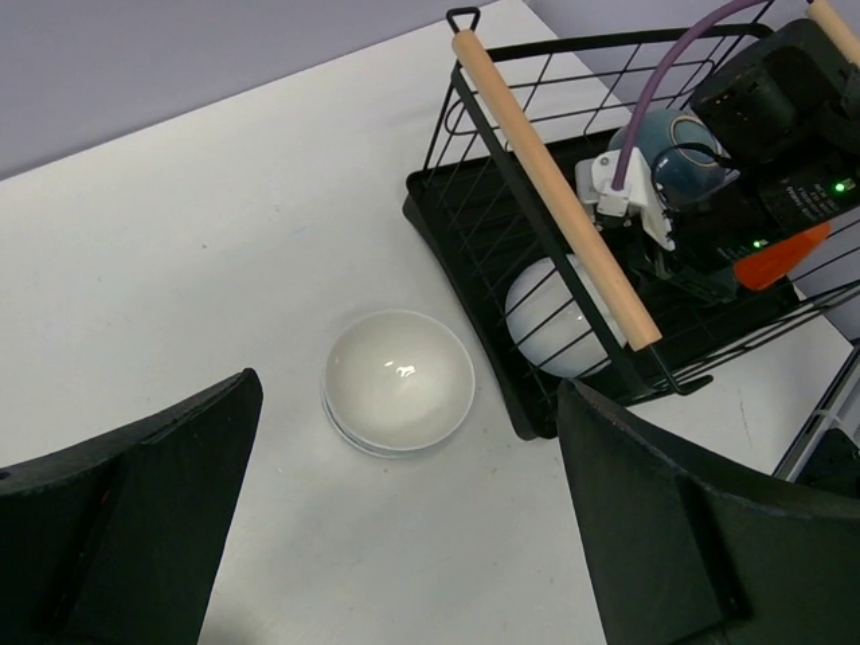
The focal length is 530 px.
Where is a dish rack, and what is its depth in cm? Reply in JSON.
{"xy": [476, 208], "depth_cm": 56.4}
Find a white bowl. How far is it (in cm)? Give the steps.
Position in the image: (398, 376)
Edges: (323, 383), (473, 383)
Apparent size = 473 - 323 = 150 px
Actual size ≈ 11.8 cm
Distance from the camera = focal length * actual size / apparent size = 530 * 11.8 / 150 = 41.7 cm
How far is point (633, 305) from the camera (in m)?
0.312
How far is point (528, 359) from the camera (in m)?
0.470
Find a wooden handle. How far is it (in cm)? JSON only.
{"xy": [571, 218], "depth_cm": 32.8}
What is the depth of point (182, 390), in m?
0.442
